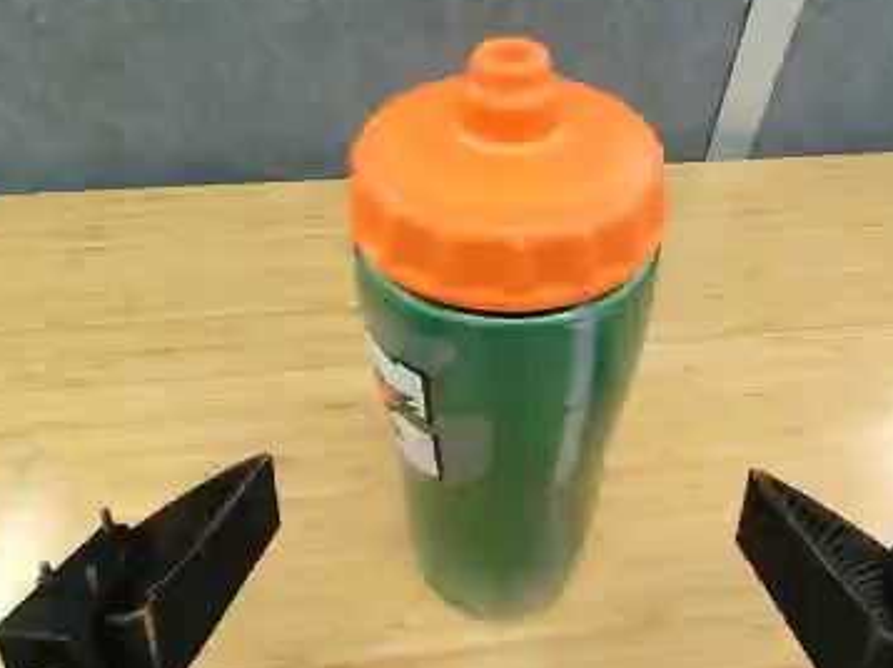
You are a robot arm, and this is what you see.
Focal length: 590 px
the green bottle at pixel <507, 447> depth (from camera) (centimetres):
14.3
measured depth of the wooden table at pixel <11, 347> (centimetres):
33.8
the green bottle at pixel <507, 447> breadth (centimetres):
6.1
